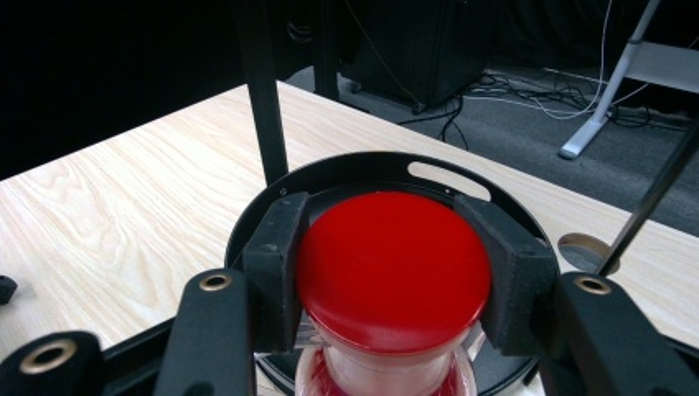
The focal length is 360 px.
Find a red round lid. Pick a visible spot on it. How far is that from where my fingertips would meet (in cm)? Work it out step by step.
Where the fingertips would meet: pixel (377, 218), depth ≈ 11.2 cm
Red round lid: pixel (394, 268), depth ≈ 7.8 cm
Forward = object depth − fingertip depth = 7.8 − 11.2 = -3.4 cm
Right of the fingertips ≈ 0.1 cm
Down from the fingertips ≈ 0.9 cm
Total distance = √(forward² + right² + down²) = √((-3.4)² + 0.1² + 0.9²) = 3.5 cm
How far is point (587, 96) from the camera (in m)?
1.855
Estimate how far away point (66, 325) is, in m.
0.274
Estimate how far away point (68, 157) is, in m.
0.449
